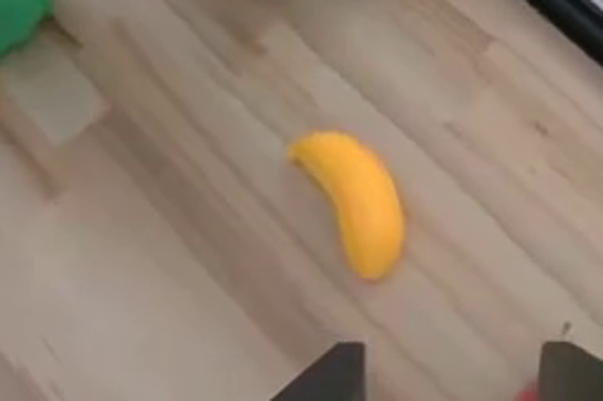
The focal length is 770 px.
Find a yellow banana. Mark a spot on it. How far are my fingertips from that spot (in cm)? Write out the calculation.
Where the fingertips would meet: pixel (464, 365), depth ≈ 10.9 cm
Yellow banana: pixel (357, 200), depth ≈ 42.6 cm
Forward = object depth - fingertip depth = 42.6 - 10.9 = 31.7 cm
Right of the fingertips ≈ -2.8 cm
Down from the fingertips ≈ -3.7 cm
Distance = √(forward² + right² + down²) = √(31.7² + (-2.8)² + (-3.7)²) = 32.0 cm
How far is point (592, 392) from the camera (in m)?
0.088
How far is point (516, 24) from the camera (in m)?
0.511
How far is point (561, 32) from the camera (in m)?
0.512
